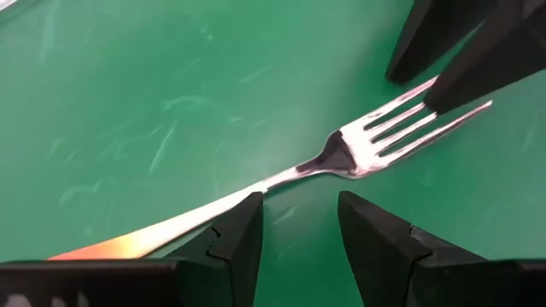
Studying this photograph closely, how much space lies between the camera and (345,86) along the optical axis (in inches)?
5.51

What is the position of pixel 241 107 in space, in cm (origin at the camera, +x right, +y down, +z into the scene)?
(-1.7, -2.4, 13.7)

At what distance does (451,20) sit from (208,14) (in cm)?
12.1

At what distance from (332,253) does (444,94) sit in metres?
0.076

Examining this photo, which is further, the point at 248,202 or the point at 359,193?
the point at 359,193

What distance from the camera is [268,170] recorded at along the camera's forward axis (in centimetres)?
12.8

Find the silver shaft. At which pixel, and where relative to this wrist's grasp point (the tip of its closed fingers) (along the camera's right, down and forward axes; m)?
[281, 178], offset (-0.007, -0.009, 0.015)

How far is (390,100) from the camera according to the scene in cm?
13.7

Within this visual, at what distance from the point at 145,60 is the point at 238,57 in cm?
5.0

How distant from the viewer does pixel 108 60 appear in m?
0.147

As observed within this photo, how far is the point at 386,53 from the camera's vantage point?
0.146 meters

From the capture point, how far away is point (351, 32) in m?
0.150

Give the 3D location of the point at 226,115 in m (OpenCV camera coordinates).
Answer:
(-0.024, -0.020, 0.136)

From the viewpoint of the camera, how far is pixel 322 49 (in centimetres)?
14.7

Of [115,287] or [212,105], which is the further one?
[212,105]

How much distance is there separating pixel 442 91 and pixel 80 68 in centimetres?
17.3

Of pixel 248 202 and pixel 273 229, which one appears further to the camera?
pixel 273 229

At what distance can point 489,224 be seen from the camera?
11.9 cm
